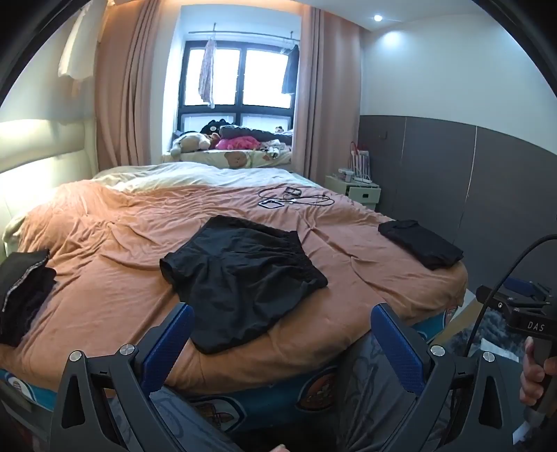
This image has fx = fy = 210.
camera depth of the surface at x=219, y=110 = 222 centimetres
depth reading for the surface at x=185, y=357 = 27 centimetres
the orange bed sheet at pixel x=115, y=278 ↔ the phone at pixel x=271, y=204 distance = 69 centimetres
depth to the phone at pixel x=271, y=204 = 93 centimetres
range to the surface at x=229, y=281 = 41 centimetres
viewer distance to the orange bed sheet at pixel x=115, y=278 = 40 centimetres
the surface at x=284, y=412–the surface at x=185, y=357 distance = 30 centimetres
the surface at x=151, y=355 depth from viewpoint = 7 centimetres
